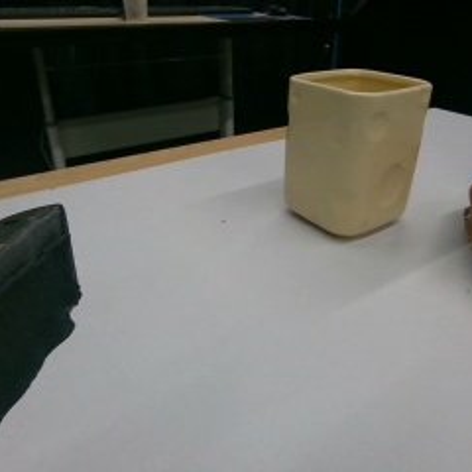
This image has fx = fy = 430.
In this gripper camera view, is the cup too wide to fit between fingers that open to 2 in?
yes
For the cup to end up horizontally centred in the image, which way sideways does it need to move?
left
